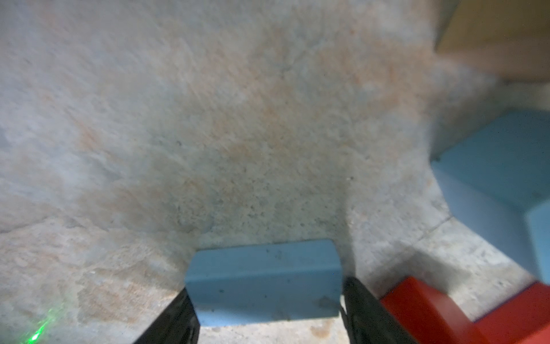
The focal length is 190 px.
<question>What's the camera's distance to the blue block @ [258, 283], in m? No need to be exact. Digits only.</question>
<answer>0.07</answer>
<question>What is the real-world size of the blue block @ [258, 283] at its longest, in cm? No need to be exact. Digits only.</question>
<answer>6</answer>
